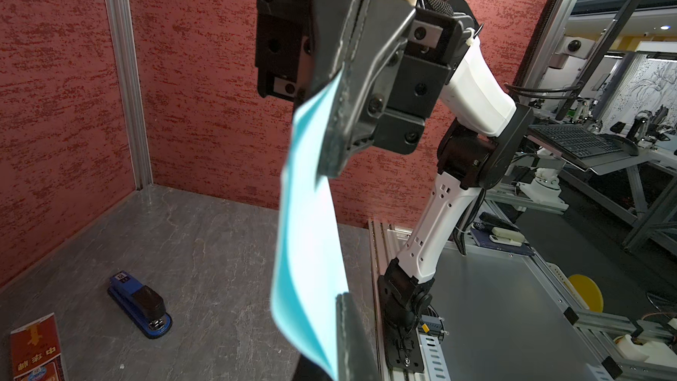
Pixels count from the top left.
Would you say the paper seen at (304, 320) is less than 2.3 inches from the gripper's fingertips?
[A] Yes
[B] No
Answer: A
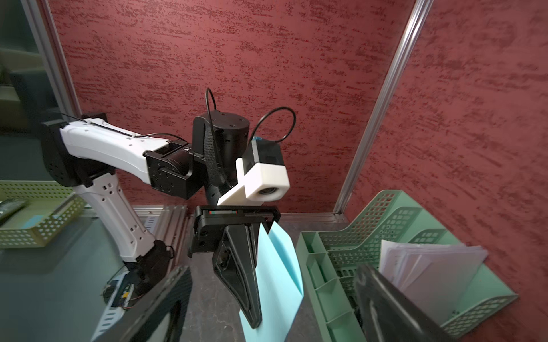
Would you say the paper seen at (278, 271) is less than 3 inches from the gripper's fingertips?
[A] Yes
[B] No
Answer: A
